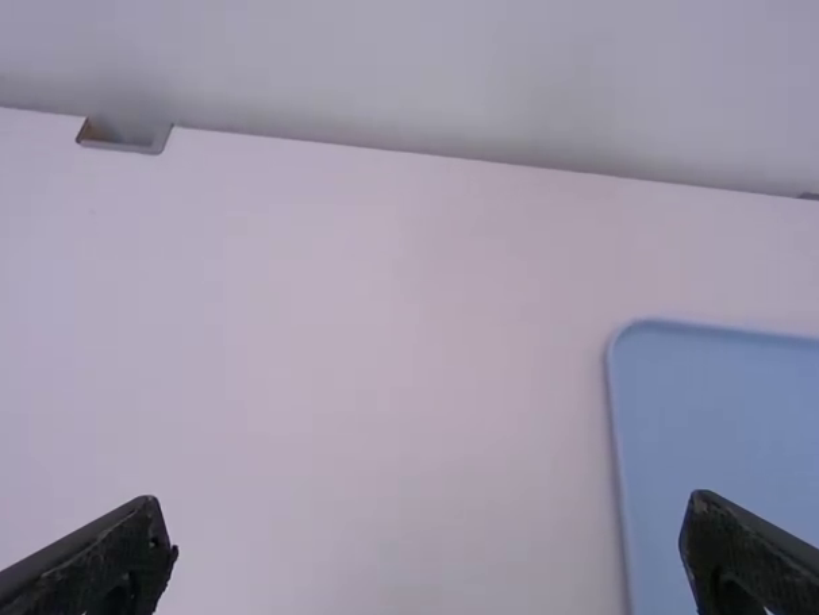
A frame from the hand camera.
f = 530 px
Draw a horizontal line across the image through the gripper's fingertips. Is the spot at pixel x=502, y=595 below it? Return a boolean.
true

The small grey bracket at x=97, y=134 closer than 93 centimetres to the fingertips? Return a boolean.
true

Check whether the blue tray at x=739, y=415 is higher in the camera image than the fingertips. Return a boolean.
true

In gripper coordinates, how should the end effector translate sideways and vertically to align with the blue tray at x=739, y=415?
right by 20.1 centimetres, down by 12.2 centimetres

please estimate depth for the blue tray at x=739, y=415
~33.5 centimetres

